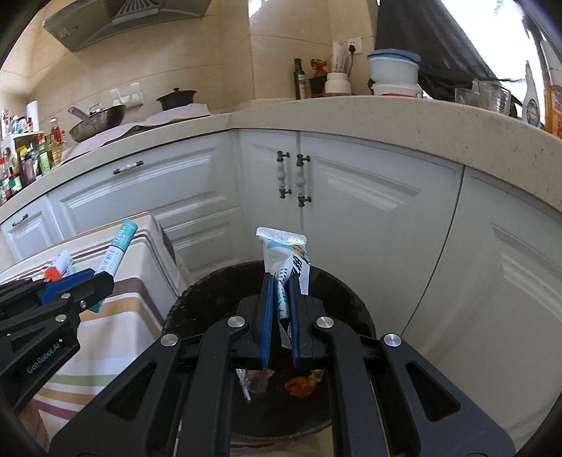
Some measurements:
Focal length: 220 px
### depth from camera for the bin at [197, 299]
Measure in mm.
304

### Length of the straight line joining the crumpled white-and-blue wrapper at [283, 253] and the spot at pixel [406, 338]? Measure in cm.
34.6

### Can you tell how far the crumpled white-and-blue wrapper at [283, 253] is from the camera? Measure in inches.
5.7

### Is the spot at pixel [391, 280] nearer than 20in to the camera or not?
Yes

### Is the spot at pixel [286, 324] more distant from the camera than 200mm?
No

